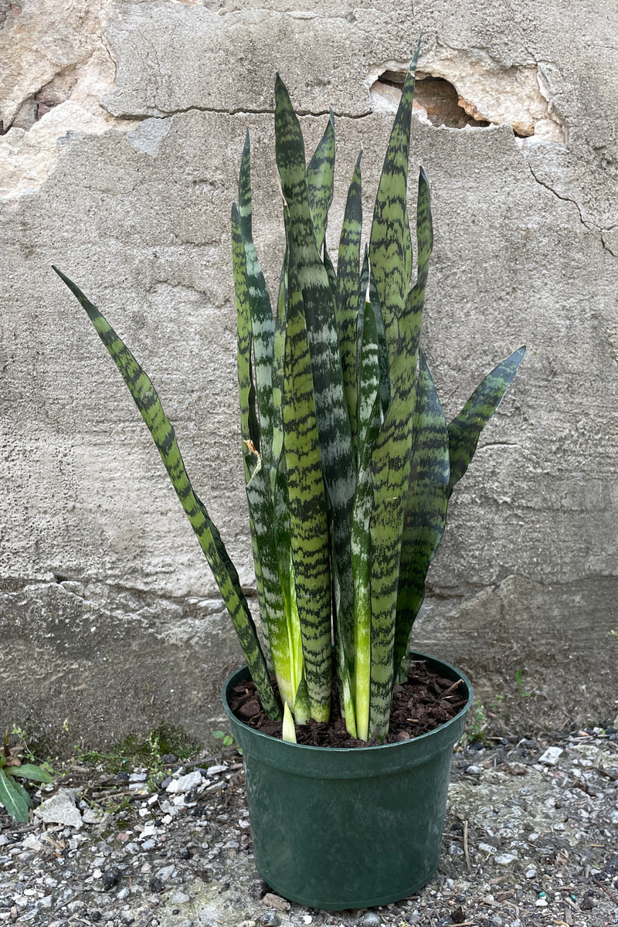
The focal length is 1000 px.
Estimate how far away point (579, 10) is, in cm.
117.1
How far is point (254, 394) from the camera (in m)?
0.927
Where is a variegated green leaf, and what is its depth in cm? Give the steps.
Location: (401, 400)
Edge pixels: (382, 734), (415, 57)
Size in pixels = sqrt((415 - 382)^2 + (734 - 57)^2) = 678 px
True size: about 56.5 cm
Depth = focal length * true size / size in pixels = 1000 * 56.5 / 678 = 83.3 cm
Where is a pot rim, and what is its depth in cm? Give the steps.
Location: (364, 748)
Edge pixels: (232, 722), (470, 705)
Size in pixels = sqrt((470 - 232)^2 + (722 - 705)^2) = 239 px
True size: about 21.1 cm
Depth = focal length * true size / size in pixels = 1000 * 21.1 / 239 = 88.3 cm
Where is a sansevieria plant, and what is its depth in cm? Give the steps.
Location: (333, 434)
Edge pixels: (328, 717), (333, 119)
Size in pixels = sqrt((333 - 328)^2 + (717 - 119)^2) = 598 px
True size: about 52.6 cm
Depth = focal length * true size / size in pixels = 1000 * 52.6 / 598 = 88.0 cm
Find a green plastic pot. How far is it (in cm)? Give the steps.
Location: (348, 811)
Edge pixels: (252, 830), (446, 791)
Size in pixels = sqrt((446 - 252)^2 + (830 - 791)^2) = 198 px
True size: about 17.6 cm
Depth = focal length * true size / size in pixels = 1000 * 17.6 / 198 = 88.9 cm
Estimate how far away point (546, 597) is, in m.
1.223
